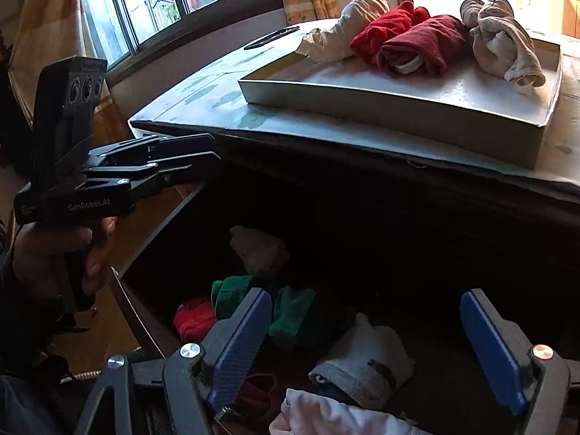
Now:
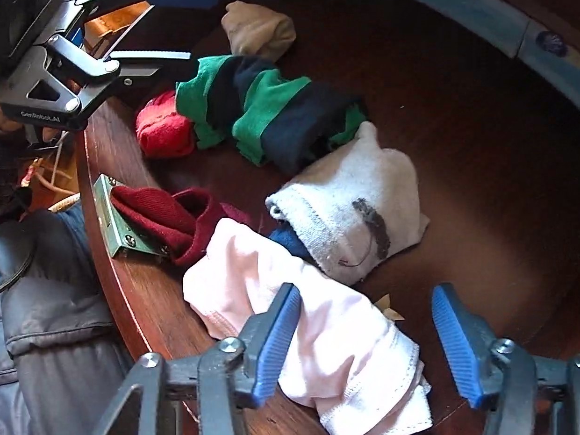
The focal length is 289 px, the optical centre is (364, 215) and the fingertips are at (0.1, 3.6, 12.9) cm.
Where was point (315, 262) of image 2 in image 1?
[355, 402]
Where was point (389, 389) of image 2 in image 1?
out of view
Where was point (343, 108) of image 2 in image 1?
[341, 307]
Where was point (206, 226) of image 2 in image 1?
[276, 395]
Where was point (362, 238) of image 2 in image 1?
[379, 381]
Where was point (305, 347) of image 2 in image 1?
out of view
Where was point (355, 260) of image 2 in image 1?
[378, 395]
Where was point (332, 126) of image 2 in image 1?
[337, 319]
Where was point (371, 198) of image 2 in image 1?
[378, 358]
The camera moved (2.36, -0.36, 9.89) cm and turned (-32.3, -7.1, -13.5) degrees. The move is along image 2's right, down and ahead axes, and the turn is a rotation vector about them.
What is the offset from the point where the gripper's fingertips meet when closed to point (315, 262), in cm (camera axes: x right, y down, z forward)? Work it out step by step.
Same point in image 1: (355, 402)
Lens distortion: too large to triangulate
Depth by eye ≈ 13.5 cm
Right of the camera = (x − centre x) × depth ÷ focal length = (315 − 364) × 13.5 ÷ 289 = -2.3 cm
Down from the camera = (y − centre y) × depth ÷ focal length = (262 − 215) × 13.5 ÷ 289 = 2.2 cm
From the fingertips = (right, down, depth) − fingertips = (-2.3, 2.2, 13.5) − (0.1, 3.6, 12.9) = (-2.4, -1.4, 0.6) cm
Would the fingertips close on that exact spot? maybe
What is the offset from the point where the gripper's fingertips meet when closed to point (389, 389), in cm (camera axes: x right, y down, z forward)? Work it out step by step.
Same point in image 1: out of view, so can't triangulate
Depth by eye ≈ 11.1 cm
Right of the camera ≈ 1.1 cm
Down from the camera ≈ 7.8 cm
From the fingertips = (right, down, depth) − fingertips = (1.1, 7.8, 11.1) − (0.1, 3.6, 12.9) = (1.0, 4.2, -1.8) cm
Would the fingertips close on that exact spot? no
